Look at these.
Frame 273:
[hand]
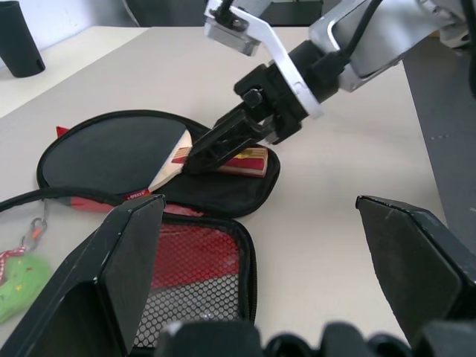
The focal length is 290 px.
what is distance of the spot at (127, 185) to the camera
0.291 m, roughly.

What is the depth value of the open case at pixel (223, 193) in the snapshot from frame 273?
It's about 0.277 m away.

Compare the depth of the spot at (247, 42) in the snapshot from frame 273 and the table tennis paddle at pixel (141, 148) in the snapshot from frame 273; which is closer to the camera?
That would be the spot at (247, 42) in the snapshot from frame 273.

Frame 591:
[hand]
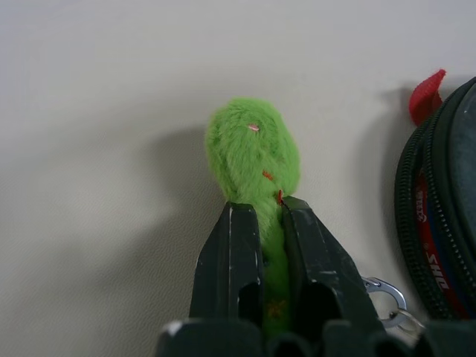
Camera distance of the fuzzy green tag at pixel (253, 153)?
The camera is 0.095 m from the fuzzy green tag at pixel (253, 153).

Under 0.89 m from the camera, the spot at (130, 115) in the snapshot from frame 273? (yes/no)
Yes

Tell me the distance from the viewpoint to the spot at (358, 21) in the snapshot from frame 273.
It's roughly 0.206 m from the lens.

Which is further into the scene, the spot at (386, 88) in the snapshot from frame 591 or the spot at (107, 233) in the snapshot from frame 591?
the spot at (386, 88) in the snapshot from frame 591

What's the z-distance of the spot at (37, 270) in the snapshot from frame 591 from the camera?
0.094 m.

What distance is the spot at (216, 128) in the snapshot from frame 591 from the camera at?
Close to 0.099 m.

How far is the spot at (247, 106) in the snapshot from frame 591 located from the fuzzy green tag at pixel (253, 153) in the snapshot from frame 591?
It's about 0.020 m.

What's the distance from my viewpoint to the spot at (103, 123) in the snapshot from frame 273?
About 0.399 m from the camera.

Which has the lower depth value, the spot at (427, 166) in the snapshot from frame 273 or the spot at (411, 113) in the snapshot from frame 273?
Should be the spot at (427, 166) in the snapshot from frame 273.

